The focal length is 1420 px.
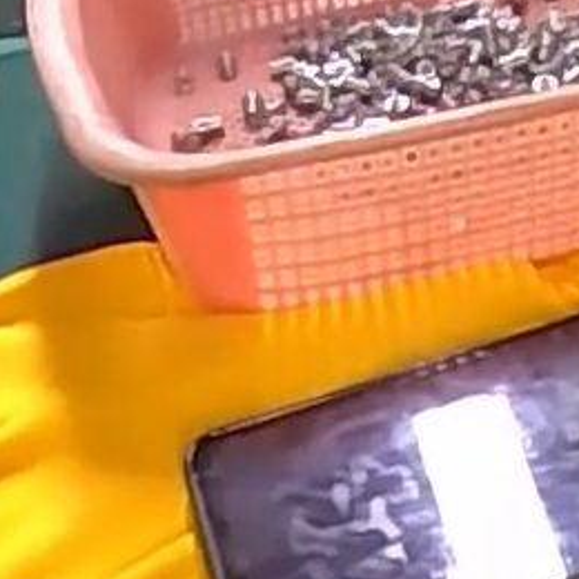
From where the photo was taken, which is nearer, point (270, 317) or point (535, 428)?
point (535, 428)

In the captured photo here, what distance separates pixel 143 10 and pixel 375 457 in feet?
0.761

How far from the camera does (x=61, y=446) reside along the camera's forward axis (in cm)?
39.0

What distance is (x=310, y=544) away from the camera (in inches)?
13.35

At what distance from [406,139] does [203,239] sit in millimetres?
68

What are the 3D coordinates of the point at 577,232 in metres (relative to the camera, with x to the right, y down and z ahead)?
(0.083, -0.016, 0.408)

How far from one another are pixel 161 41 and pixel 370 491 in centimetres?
23.9

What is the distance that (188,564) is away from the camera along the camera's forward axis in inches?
13.80

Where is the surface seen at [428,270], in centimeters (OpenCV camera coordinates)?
(4.0, -0.5, 40.5)

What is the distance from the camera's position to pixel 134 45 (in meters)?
0.520

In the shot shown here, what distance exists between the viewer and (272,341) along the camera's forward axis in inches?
15.52

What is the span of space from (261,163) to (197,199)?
0.029 meters

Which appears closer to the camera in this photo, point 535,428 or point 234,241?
point 535,428

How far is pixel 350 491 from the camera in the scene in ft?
1.137

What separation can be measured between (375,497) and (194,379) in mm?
71

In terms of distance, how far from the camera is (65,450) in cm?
39.0

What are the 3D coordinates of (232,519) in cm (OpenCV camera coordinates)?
(-1.3, 5.5, 34.9)

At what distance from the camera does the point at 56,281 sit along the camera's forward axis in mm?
439

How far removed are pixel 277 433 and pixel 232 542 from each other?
0.031 meters

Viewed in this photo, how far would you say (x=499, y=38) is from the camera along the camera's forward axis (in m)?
0.484
